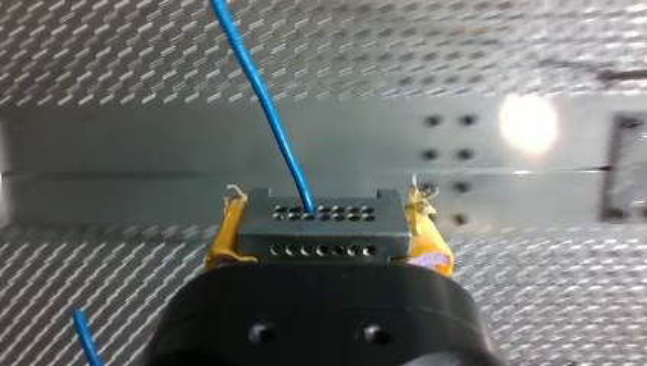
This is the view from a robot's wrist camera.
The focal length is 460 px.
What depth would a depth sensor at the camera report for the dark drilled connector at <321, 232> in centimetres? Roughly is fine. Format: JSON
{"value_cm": 11}
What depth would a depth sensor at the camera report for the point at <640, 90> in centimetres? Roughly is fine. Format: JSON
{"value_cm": 40}
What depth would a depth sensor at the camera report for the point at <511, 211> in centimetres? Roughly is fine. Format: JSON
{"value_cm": 42}
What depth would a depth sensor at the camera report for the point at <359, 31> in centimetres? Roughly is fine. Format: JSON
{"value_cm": 40}
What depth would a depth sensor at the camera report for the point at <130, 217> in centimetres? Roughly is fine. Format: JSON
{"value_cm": 44}
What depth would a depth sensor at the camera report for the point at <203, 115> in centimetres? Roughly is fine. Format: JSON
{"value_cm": 42}
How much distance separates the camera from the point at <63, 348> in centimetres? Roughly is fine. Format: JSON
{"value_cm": 47}
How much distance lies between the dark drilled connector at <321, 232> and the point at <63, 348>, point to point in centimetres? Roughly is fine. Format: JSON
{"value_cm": 48}
